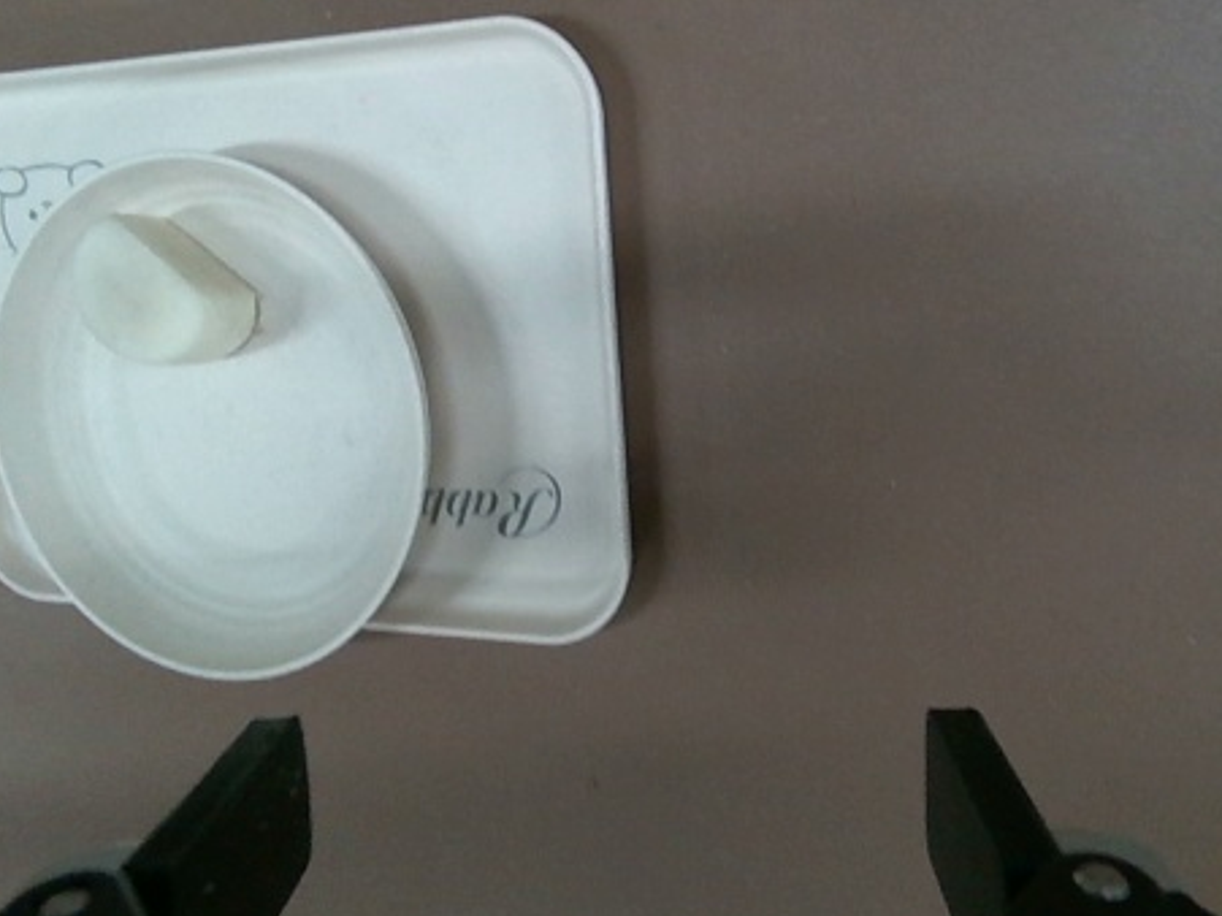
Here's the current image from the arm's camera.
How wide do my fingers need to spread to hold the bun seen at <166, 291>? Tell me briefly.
A grasp on the bun seen at <166, 291> requires a jaw opening of about 0.063 m.
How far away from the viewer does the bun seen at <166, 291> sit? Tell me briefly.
Measured from the camera, the bun seen at <166, 291> is 0.367 m away.
